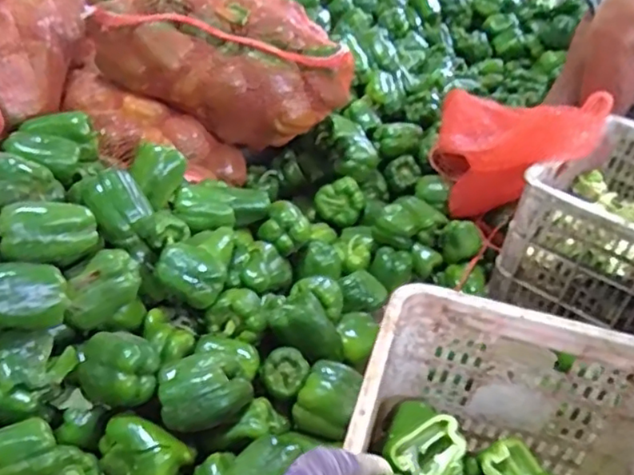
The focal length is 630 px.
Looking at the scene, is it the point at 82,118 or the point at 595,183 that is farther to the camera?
the point at 595,183

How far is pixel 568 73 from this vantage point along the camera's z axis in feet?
5.124

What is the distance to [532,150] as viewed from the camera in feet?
3.759

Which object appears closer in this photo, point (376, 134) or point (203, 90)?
point (203, 90)

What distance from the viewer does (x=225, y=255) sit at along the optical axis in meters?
0.972

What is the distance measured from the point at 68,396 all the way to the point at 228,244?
1.117 ft

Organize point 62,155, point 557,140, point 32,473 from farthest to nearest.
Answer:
point 557,140 → point 62,155 → point 32,473

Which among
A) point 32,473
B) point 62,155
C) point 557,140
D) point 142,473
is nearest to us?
point 32,473

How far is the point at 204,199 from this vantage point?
101.2 cm

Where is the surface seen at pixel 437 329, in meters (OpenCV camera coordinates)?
(0.151, 0.116, 0.792)

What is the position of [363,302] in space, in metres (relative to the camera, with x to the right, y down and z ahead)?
(0.078, 0.111, 1.065)

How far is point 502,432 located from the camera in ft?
2.809

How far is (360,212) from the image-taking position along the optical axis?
1.282 metres

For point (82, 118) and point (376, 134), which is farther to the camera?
point (376, 134)

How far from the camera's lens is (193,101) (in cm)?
120.7

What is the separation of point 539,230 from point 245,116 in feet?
1.857

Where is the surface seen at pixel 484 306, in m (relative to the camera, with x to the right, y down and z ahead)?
(0.197, 0.083, 0.752)

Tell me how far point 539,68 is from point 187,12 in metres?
1.231

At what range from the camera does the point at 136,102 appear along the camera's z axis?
47.32 inches

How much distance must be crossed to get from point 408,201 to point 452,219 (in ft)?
0.296

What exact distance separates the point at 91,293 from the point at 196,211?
0.243m

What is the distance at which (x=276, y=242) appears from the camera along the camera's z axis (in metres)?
1.090

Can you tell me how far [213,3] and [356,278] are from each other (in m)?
0.619
